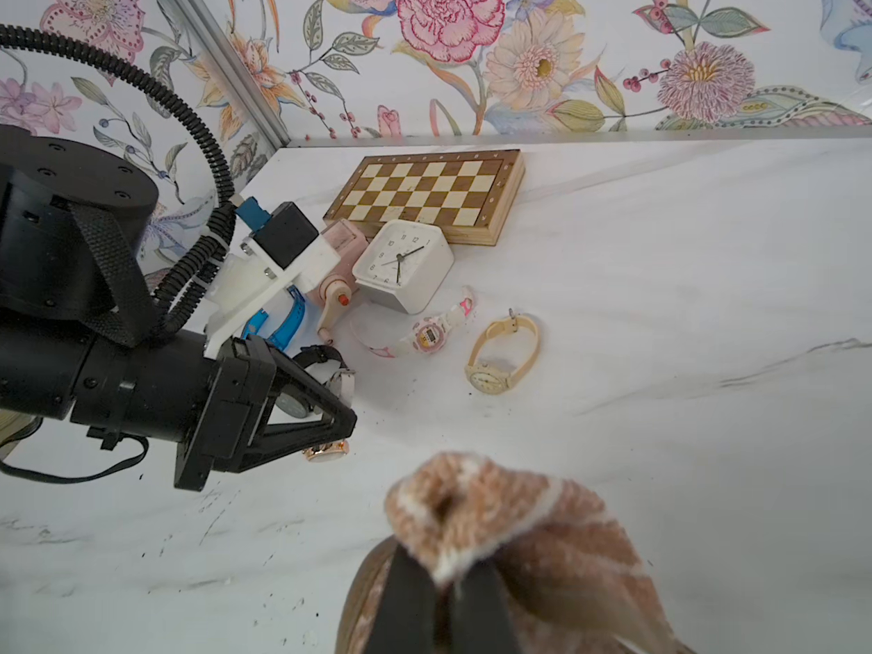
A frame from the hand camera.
Input: Reading the picture as a north-up map, is the white alarm clock located at [404, 266] further north than the beige watch located at [486, 376]?
Output: Yes
Input: Once the picture is rotated 180 degrees, which would have the larger top-origin y pixel value, the white alarm clock located at [404, 266] or the beige watch located at [486, 376]?
Output: The white alarm clock
